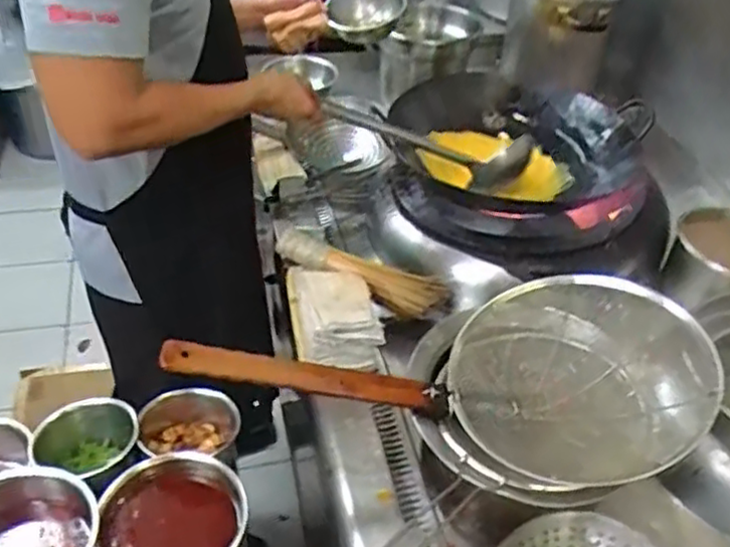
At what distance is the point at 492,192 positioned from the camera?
1.150 metres

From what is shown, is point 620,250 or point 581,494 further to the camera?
point 620,250

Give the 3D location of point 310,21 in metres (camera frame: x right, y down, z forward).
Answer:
(-0.096, -0.441, 1.241)

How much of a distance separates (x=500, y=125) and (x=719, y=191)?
1.635 ft

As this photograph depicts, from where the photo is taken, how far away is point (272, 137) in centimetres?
138.6

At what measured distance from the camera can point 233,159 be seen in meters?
1.007

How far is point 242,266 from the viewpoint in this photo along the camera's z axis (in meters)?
1.212

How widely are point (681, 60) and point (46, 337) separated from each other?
5.755ft

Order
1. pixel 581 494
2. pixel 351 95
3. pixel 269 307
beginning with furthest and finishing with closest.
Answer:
1. pixel 351 95
2. pixel 269 307
3. pixel 581 494

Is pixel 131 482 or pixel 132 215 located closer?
pixel 131 482

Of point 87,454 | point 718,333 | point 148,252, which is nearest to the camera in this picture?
point 87,454

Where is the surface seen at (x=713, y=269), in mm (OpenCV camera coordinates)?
(546, -6, 1111)

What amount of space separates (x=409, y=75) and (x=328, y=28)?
303 millimetres

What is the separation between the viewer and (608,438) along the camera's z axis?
0.811 m

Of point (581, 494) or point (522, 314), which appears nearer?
point (581, 494)

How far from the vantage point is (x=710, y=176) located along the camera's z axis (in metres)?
1.455

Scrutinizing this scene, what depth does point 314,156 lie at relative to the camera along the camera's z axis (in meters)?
1.409

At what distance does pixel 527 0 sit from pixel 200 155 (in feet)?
2.741

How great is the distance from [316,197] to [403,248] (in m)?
0.194

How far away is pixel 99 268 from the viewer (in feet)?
3.519

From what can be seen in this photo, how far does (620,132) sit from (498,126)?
0.695ft

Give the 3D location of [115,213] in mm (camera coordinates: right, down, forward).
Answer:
(-362, -87, 1026)

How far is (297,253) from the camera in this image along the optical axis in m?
1.107
